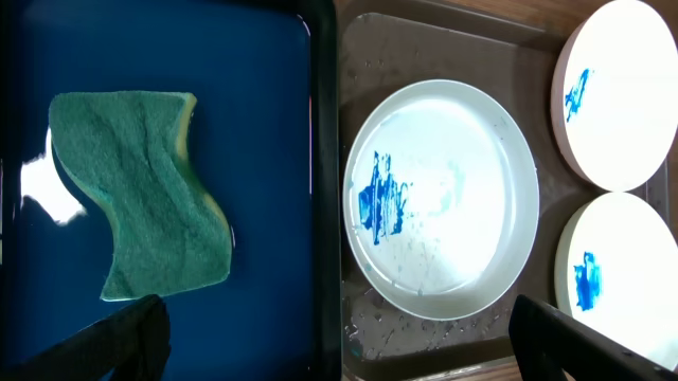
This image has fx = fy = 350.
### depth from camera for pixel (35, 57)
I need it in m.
around 0.190 metres

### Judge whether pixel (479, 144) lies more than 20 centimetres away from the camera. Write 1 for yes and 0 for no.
1

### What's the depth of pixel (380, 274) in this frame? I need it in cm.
around 26.3 centimetres

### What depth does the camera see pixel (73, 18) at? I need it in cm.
around 19.6 centimetres

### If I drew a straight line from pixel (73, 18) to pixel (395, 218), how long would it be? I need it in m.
around 0.242 metres

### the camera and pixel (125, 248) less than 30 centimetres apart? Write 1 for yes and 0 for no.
1

